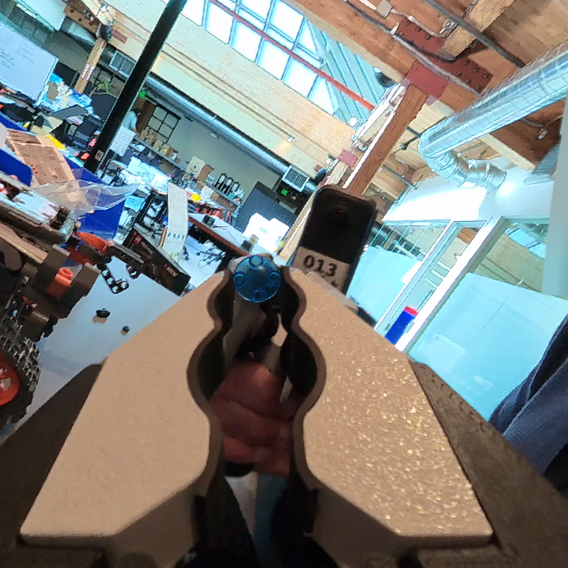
What's the depth to the spot at (412, 91)?
A: 4.04 m
B: 1.16 m
C: 2.16 m
A
Estimate the distance that separates the spot at (397, 131) and the spot at (491, 232).
A: 0.80 m
B: 1.23 m
B
I'd like the distance from the camera to the spot at (328, 26).
A: 17.72 m
B: 10.80 m
C: 6.58 m
D: 4.01 m
D
What's the z-distance of the spot at (462, 56) from the camera?
A: 6.20 m
B: 4.08 m
B
Of the two, the spot at (397, 131) and the spot at (157, 43), which one is farther back?
A: the spot at (157, 43)
B: the spot at (397, 131)
B
Could you figure out which of the spot at (491, 232) and the spot at (173, 396) is farther away?
A: the spot at (173, 396)
B: the spot at (491, 232)
B
